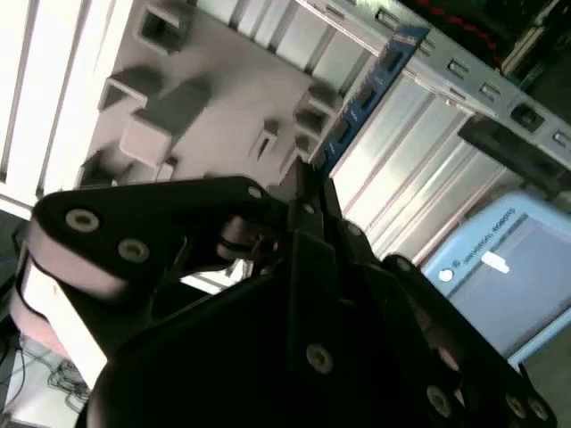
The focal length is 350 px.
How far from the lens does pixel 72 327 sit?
7.0 centimetres

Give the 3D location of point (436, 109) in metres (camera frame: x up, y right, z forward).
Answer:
(0.102, 0.152, 0.352)

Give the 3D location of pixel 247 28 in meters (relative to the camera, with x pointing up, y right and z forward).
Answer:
(0.161, -0.032, 0.309)

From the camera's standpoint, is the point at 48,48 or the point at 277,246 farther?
the point at 48,48

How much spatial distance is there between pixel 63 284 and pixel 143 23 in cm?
28.9

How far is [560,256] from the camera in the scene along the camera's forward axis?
0.411m

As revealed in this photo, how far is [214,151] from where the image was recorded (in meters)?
0.365

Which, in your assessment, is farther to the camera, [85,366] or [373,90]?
[373,90]

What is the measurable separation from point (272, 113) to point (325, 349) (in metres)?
0.304

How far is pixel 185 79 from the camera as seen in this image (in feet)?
1.078

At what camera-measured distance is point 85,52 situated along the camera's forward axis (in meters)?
0.324

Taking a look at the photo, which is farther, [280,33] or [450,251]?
[450,251]

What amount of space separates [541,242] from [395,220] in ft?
0.536

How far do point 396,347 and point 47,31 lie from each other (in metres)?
0.387

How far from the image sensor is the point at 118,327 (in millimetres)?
69

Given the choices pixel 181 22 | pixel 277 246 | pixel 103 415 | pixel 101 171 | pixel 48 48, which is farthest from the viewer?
pixel 101 171

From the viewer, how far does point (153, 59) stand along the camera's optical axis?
1.047ft

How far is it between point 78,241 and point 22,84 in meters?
0.365

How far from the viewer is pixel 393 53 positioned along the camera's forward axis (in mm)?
142

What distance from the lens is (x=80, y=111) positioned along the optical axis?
35.1cm

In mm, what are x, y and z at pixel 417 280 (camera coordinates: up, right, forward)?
(-23, 44, 117)

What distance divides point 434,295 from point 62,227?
0.346 ft

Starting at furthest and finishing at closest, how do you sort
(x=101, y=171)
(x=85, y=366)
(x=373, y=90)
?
(x=101, y=171)
(x=373, y=90)
(x=85, y=366)
